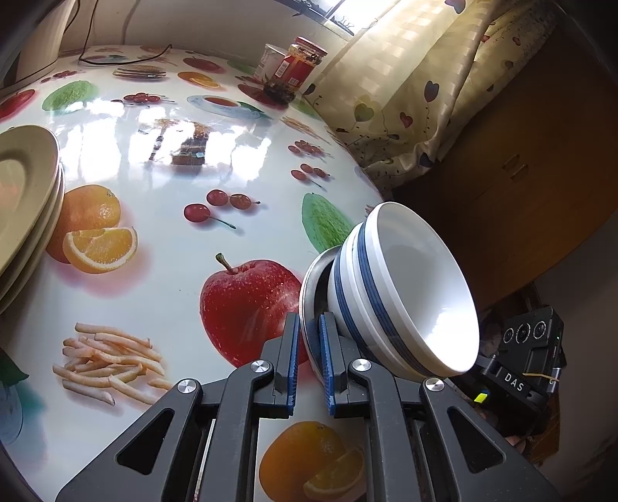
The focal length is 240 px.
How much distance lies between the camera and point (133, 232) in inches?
4.86

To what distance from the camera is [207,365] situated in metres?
0.114

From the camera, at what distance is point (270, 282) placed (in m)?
0.168

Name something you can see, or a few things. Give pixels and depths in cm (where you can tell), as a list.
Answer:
- red-labelled jar (299,70): 32.2 cm
- fruit-print table (166,239): 13.6 cm
- curtain (406,89)
- metal bowl (311,278): 13.7 cm
- white cup (270,62): 35.0 cm

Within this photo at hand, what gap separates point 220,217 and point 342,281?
112 millimetres

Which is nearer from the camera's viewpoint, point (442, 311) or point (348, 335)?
point (348, 335)

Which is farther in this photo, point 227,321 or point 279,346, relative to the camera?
point 227,321

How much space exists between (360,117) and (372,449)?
62.1 cm

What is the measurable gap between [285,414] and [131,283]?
0.111 m

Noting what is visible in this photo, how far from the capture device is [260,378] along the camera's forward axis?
0.233 feet

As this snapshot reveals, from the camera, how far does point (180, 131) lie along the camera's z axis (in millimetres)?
191

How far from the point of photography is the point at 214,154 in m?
0.202

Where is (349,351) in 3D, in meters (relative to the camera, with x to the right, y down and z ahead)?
(0.016, 0.036, 0.087)

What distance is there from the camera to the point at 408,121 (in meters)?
0.579

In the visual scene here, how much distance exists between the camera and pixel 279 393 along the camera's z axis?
0.224 ft

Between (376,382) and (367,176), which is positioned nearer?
(376,382)

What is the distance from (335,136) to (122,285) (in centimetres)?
43.0

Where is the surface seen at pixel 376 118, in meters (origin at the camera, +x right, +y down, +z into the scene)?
(0.178, -0.362, 0.513)
